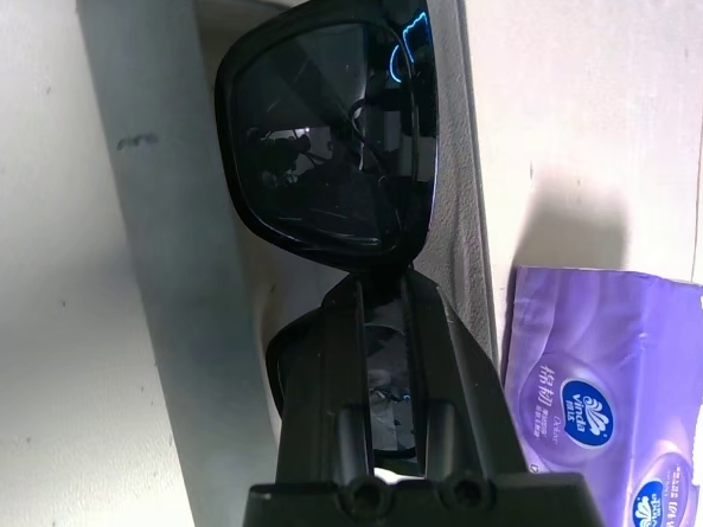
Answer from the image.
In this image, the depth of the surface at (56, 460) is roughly 4.9 in.
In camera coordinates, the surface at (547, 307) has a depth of 8.4 in.
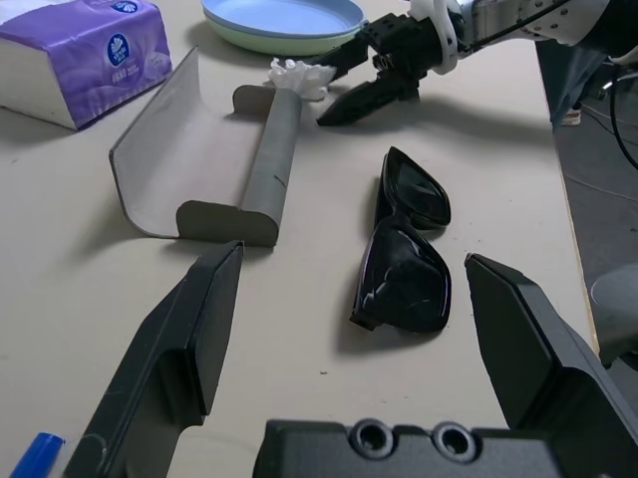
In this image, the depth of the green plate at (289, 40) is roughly 16.2 in.
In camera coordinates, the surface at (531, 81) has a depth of 18.3 in.
